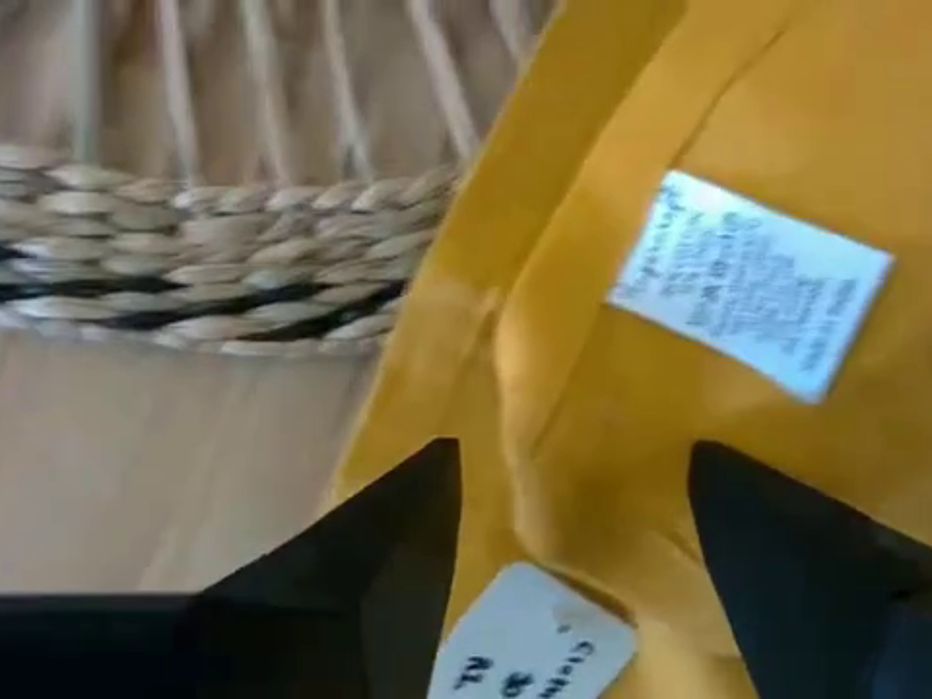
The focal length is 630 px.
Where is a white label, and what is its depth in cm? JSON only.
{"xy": [750, 280], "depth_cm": 9.5}
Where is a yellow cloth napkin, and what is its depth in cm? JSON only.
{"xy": [913, 119], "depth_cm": 8.9}
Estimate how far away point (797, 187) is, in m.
0.093
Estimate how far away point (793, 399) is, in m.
0.097
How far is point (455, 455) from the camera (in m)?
0.100
